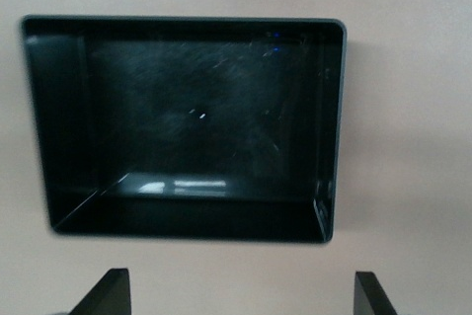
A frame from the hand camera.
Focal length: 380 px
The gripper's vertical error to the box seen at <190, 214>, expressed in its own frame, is 6.4 centimetres down.
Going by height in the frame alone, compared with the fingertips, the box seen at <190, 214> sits higher.
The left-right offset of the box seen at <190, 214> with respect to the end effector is 8.5 centimetres left.
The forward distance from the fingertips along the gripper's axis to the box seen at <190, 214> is 29.8 centimetres.
